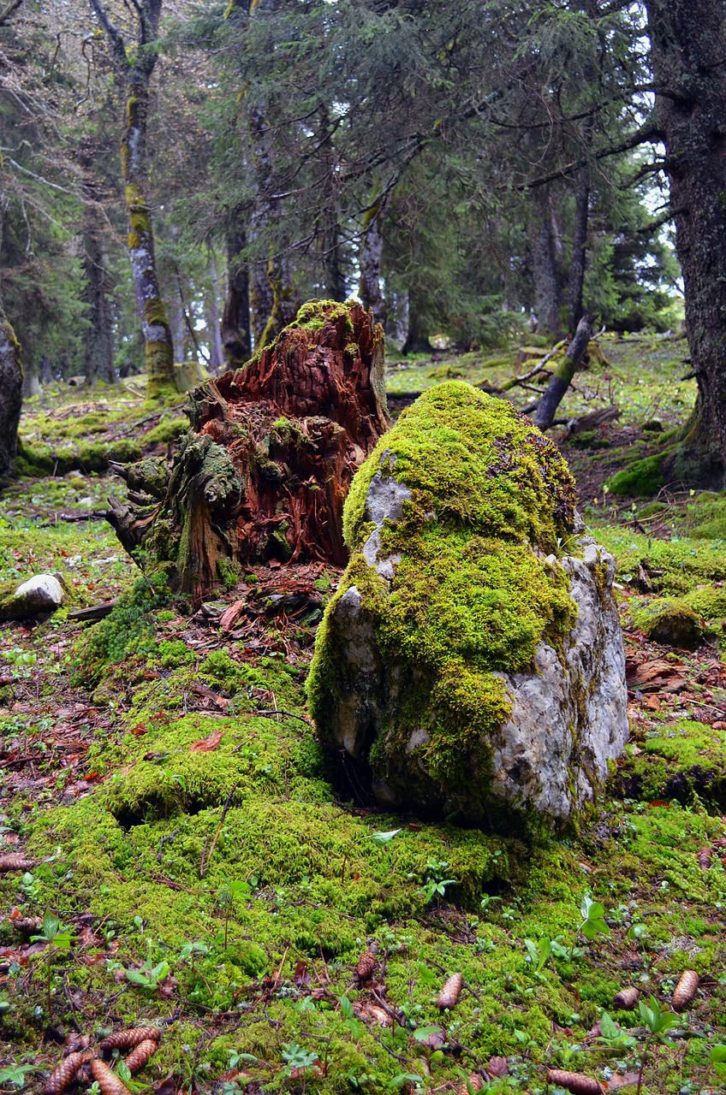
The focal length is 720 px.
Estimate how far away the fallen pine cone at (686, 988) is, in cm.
232.6
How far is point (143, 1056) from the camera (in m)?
1.969
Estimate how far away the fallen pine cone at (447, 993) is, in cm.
227.3
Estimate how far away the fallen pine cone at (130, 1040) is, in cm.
202.7
